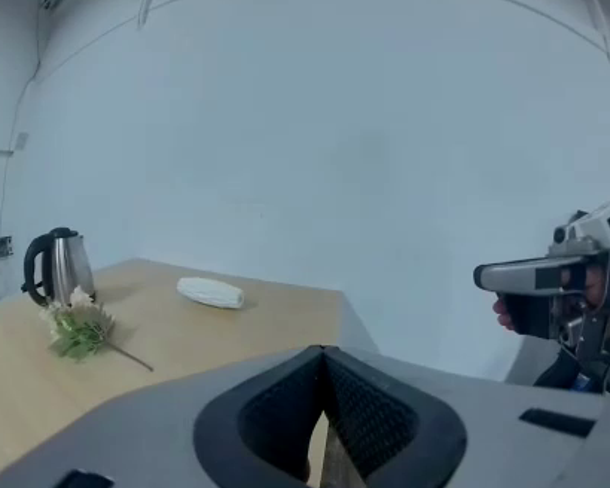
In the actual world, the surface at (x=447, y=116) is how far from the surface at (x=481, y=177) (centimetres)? Best guess: 24.5 centimetres.
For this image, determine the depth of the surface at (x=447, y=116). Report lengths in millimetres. Around 628 millimetres.
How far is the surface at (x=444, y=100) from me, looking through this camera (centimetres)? About 61.9 centimetres from the camera.
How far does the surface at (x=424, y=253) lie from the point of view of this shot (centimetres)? The surface at (x=424, y=253) sits about 72.6 centimetres away.
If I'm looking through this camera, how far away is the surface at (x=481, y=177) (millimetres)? The surface at (x=481, y=177) sits about 640 millimetres away.
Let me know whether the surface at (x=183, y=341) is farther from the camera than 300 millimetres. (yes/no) Yes
